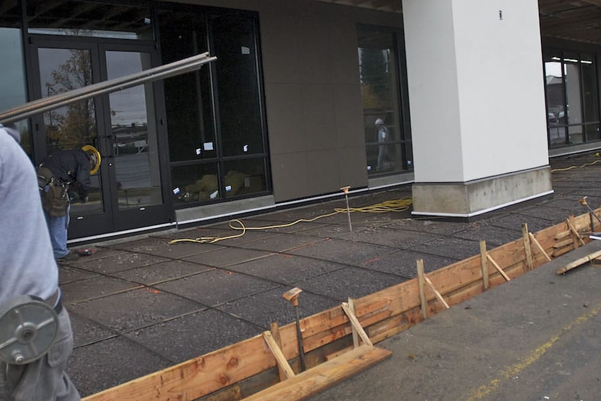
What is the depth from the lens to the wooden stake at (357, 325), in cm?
496.1
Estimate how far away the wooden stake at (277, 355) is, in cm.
442.2
